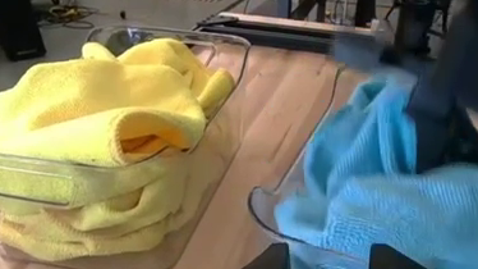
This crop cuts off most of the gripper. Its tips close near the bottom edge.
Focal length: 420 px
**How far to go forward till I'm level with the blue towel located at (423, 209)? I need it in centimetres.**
9.3 cm

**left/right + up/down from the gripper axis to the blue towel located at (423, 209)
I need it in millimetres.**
52 mm right, then 22 mm down

